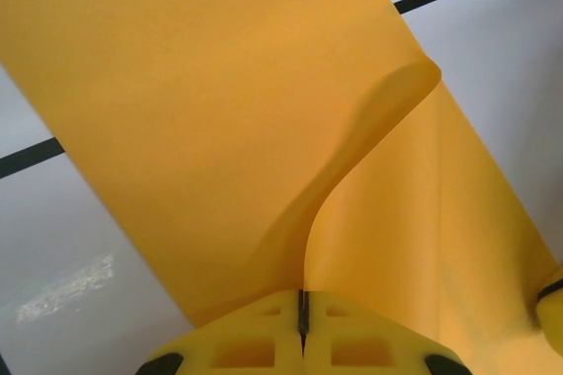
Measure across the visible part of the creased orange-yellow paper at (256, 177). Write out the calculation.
Actual size ≈ 9.6 cm
Edge pixels: (145, 258), (425, 55)
Apparent size = √((425 − 145)² + (258 − 55)²) = 346 px
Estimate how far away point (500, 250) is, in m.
0.118
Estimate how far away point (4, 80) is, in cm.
8.4
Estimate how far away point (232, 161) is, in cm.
9.7
